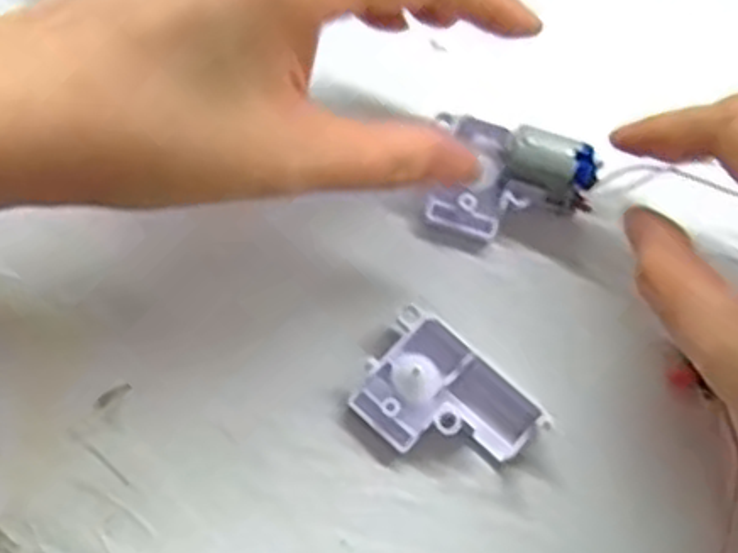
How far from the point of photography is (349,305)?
1.022 feet

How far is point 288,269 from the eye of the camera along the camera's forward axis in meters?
0.316

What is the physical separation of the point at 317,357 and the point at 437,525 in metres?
0.060

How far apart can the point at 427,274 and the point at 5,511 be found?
141mm

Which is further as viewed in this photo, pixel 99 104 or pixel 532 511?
pixel 532 511

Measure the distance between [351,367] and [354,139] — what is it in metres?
0.075

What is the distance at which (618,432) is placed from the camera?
30.2 centimetres

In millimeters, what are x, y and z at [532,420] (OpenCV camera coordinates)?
(46, 41, 294)

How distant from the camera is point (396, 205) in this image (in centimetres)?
32.2

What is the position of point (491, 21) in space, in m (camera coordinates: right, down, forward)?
(0.033, -0.069, 0.281)

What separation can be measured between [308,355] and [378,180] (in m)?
0.064

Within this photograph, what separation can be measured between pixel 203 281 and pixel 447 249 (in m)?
0.076

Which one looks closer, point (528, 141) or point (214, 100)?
point (214, 100)

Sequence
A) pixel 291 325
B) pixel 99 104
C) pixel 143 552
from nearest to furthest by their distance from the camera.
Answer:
1. pixel 99 104
2. pixel 143 552
3. pixel 291 325

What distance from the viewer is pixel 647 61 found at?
0.364 meters

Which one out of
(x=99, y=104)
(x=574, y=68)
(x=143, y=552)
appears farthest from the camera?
(x=574, y=68)

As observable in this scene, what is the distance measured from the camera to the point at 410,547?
0.285 meters

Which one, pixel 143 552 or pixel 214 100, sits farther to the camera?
pixel 143 552

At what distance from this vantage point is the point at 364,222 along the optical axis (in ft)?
1.052

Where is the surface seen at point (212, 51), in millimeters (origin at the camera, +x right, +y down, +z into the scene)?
(-36, -52, 237)

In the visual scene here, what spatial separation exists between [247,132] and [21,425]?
0.114 m

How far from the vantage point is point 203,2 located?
0.238 m

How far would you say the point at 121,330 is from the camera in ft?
1.010
